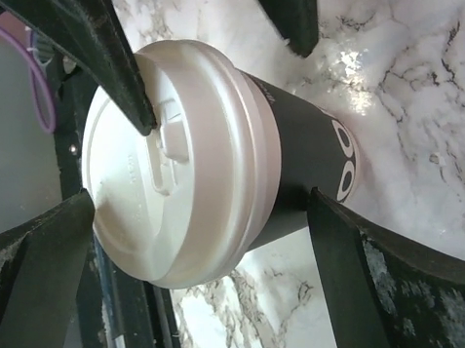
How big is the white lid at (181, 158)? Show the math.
Real size ≈ 8.2 cm
Opposite edges: (181, 42), (181, 287)
Size in pixels = 287 - 42 = 245 px
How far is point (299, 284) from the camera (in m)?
0.223
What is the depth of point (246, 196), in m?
0.115
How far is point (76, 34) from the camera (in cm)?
11.8
